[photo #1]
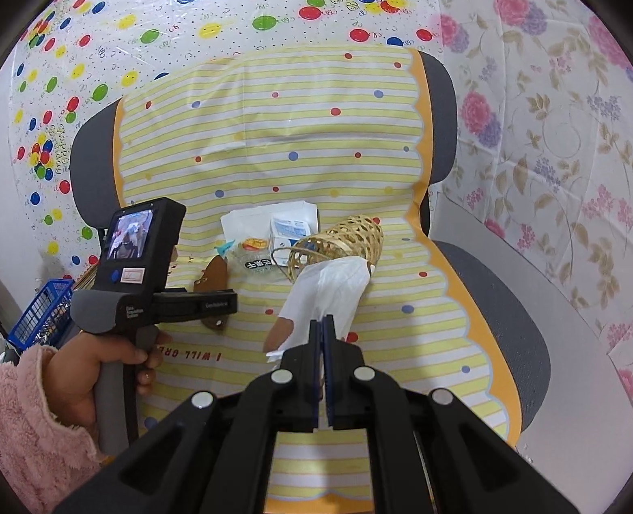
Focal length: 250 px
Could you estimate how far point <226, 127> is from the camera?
Around 33.5 centimeters.
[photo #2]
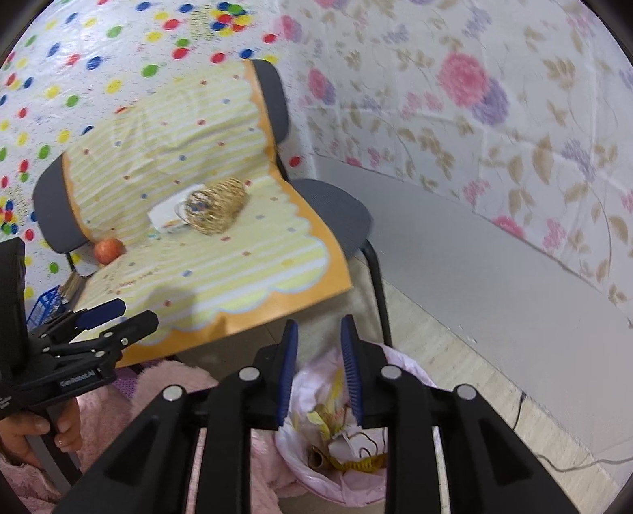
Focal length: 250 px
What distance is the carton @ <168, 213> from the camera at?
Around 54.5 centimeters.
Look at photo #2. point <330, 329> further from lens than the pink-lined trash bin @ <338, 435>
Yes.
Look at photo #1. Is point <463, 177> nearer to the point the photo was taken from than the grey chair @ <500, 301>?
No.
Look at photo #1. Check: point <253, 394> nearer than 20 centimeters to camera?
Yes.
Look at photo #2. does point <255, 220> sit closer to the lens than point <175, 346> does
No.
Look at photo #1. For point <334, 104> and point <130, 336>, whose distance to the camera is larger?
Point <334, 104>.
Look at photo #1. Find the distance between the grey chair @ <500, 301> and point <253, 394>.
Around 31.7 centimeters.
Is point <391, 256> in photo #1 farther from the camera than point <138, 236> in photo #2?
No.
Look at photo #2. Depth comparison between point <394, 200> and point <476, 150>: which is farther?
Point <394, 200>.
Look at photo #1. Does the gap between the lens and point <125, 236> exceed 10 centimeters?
Yes.
